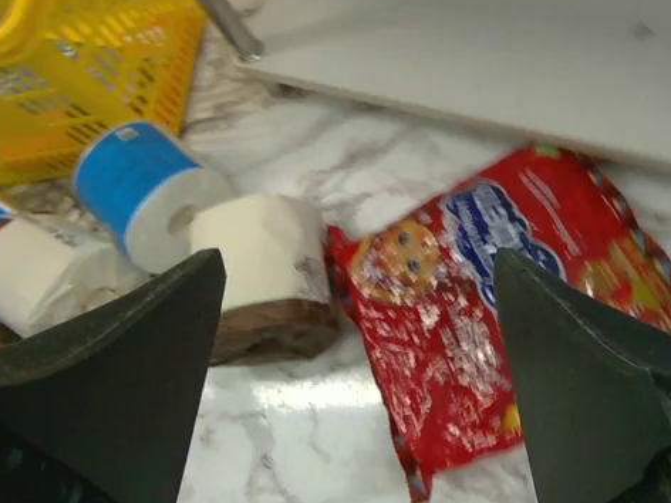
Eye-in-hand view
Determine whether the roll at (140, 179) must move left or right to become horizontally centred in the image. Right.
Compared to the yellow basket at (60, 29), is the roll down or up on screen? Down.
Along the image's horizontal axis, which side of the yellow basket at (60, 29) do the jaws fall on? Right.
